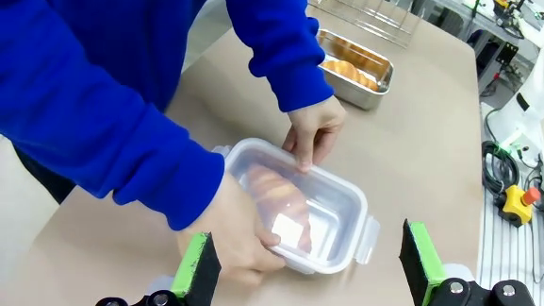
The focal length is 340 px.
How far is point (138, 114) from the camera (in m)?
0.278
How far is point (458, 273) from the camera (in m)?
0.109
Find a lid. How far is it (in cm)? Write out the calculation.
Position in the image: (315, 210)
Edges: (275, 146), (344, 268)
Size in the image = √((344 - 275)² + (268 - 146)²) = 140 px
Actual size ≈ 18.3 cm
Depth = focal length × actual size / size in the image = 340 × 18.3 / 140 = 44.4 cm
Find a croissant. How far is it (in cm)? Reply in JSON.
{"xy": [277, 196], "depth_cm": 43.7}
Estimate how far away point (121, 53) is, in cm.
38.0
